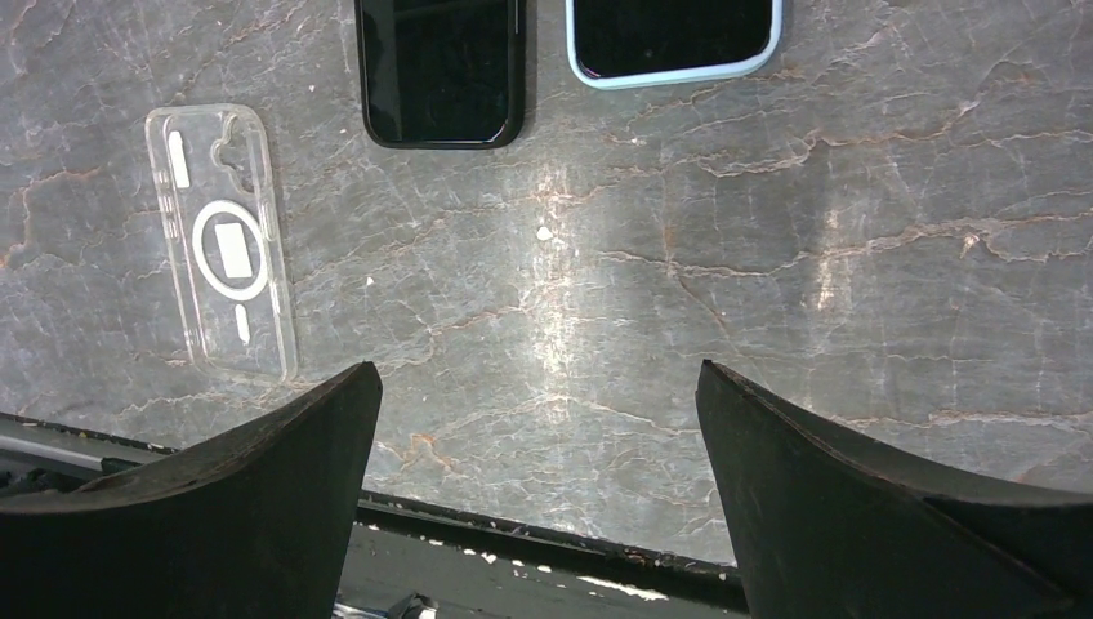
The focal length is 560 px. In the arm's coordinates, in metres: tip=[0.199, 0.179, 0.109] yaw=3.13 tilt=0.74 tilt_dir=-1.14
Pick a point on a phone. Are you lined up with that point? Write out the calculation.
Phone: pixel (442, 45)
Going straight down, the gripper lands at: (621, 301)
Gap right in the image ≈ -0.074 m
Gap up in the image ≈ 0.106 m
Image right, in the arm's axes = (cos(yaw), sin(yaw)) = (cos(3.13), sin(3.13)) = (-1.000, 0.012)
Image up, in the arm's axes = (-sin(yaw), cos(yaw)) = (-0.012, -1.000)
Move = gap right × image right + gap up × image up = -0.074 × (-1.000, 0.012) + 0.106 × (-0.012, -1.000) = (0.073, -0.107) m
Goal = tip + move = (0.199, 0.179) + (0.073, -0.107) = (0.272, 0.072) m
Length of the move = √(0.073² + (-0.107)²) = 0.130 m
Lined up (within 0.02 m)? 0.130 ≥ 0.02, so no
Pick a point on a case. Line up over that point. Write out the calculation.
Case: pixel (206, 138)
Going straight down, the gripper lands at: (621, 301)
Gap right in the image ≈ -0.227 m
Gap up in the image ≈ 0.074 m
Image right, in the arm's axes = (cos(yaw), sin(yaw)) = (cos(3.13), sin(3.13)) = (-1.000, 0.012)
Image up, in the arm's axes = (-sin(yaw), cos(yaw)) = (-0.012, -1.000)
Move = gap right × image right + gap up × image up = -0.227 × (-1.000, 0.012) + 0.074 × (-0.012, -1.000) = (0.226, -0.077) m
Goal = tip + move = (0.199, 0.179) + (0.226, -0.077) = (0.425, 0.102) m
Length of the move = √(0.226² + (-0.077)²) = 0.239 m
Lined up to begin with (within 0.02 m)? 0.239 ≥ 0.02, so no
